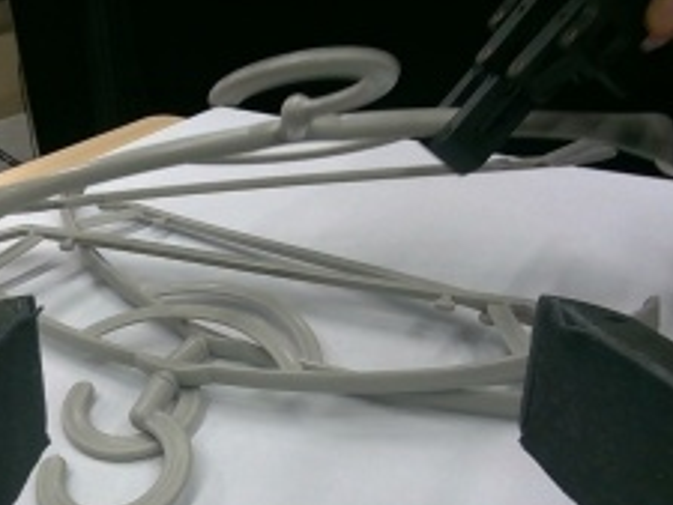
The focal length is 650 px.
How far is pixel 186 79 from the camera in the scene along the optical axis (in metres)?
1.32

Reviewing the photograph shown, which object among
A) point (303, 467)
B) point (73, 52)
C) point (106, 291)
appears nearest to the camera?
point (303, 467)

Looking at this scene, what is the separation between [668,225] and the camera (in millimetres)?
483

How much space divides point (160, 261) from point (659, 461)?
0.36 metres

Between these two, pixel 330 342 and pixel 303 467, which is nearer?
pixel 303 467

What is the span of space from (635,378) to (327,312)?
28.8 centimetres

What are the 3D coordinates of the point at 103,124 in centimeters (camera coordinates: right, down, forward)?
(-53.9, -29.9, 144.6)

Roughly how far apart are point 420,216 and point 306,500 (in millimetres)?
272

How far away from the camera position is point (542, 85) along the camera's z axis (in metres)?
0.27

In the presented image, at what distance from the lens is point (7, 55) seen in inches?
63.08

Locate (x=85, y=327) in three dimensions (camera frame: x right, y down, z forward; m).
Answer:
(-0.138, 0.041, 0.339)

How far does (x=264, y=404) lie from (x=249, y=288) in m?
0.09

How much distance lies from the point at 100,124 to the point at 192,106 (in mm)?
271

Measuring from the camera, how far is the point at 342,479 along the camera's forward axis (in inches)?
10.24

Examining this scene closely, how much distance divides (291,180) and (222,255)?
0.12 meters

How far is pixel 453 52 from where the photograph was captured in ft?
3.32

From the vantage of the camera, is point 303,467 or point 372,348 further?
point 372,348

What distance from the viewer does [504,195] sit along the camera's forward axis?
1.705 ft

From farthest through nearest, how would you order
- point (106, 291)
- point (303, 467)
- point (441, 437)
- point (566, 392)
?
point (106, 291)
point (441, 437)
point (303, 467)
point (566, 392)

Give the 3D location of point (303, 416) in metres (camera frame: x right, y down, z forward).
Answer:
(-0.015, 0.074, 0.291)

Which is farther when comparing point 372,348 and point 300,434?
point 372,348

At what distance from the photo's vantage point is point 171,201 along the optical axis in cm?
48.8

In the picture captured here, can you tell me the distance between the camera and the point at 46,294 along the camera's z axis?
1.202 ft
